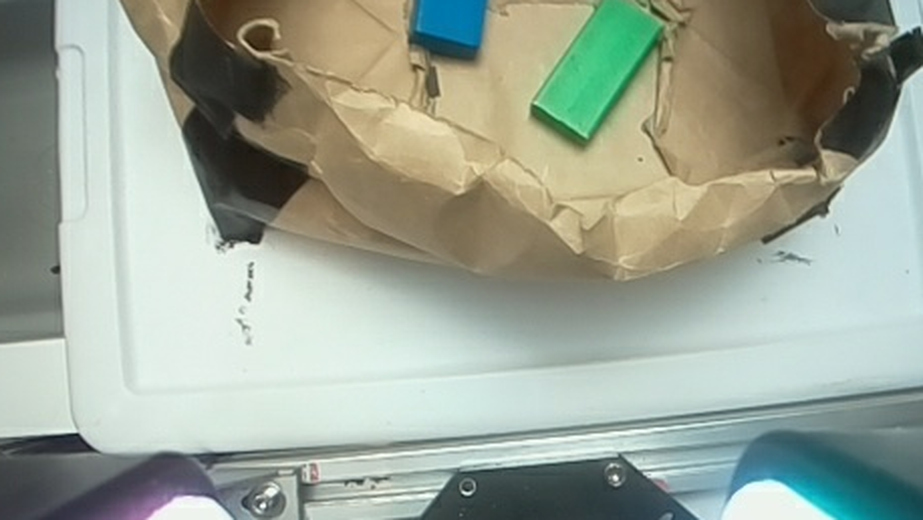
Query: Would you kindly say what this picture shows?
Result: It shows an open, crumpled brown paper bag with a couple of coloured blocks inside, resting on a white plastic surface.
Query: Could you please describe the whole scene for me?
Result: A crumpled brown paper container patched with black tape sits on a white plastic surface, holding a green block and a blue one. Along the bottom edge there is a metal rail with a black plate, and what look like two gripper fingers reach in from the lower corners.
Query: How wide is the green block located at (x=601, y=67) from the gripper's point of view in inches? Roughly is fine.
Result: 1 in
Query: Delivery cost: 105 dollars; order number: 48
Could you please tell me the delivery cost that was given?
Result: 105 dollars
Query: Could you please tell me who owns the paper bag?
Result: Sorry, the photo can't show that.
